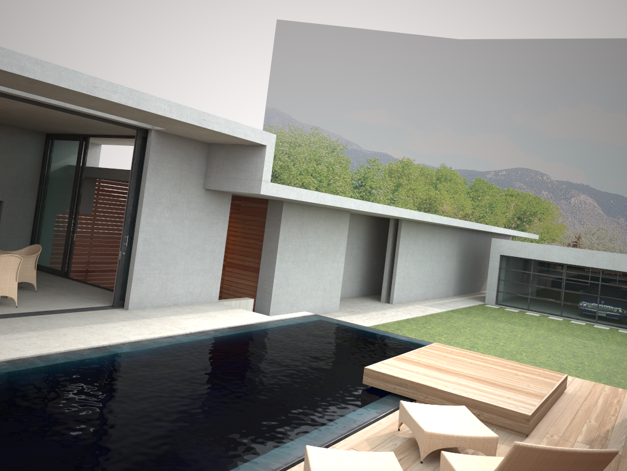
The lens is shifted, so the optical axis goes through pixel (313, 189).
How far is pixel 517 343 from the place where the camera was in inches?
568

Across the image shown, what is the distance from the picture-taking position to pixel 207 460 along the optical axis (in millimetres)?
4368

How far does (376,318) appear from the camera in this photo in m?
15.5

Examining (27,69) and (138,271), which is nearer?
(27,69)

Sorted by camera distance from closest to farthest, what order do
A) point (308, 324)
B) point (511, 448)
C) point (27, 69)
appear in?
point (511, 448) → point (27, 69) → point (308, 324)

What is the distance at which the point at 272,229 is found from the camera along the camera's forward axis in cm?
1330

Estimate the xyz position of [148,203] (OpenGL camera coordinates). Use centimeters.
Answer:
(-300, -24, -982)

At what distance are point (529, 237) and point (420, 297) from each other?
1120 centimetres

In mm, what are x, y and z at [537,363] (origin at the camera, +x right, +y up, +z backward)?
(5071, -3922, -12261)

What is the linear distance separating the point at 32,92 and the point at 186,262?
4479 mm

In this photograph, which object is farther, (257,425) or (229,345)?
(229,345)

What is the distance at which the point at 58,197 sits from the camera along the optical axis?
12.6 m

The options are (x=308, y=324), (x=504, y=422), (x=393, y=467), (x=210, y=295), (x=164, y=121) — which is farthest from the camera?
(x=210, y=295)

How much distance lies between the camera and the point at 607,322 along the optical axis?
2058cm

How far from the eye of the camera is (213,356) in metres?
7.40

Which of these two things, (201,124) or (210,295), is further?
(210,295)

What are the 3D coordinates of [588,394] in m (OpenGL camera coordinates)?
(3.96, -2.94, -7.80)

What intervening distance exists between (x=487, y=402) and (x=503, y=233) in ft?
65.2

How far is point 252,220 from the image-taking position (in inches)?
573

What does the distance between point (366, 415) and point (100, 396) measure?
9.09 feet

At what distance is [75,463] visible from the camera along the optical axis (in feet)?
13.3

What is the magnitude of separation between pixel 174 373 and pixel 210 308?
169 inches

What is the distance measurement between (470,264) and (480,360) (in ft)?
60.8
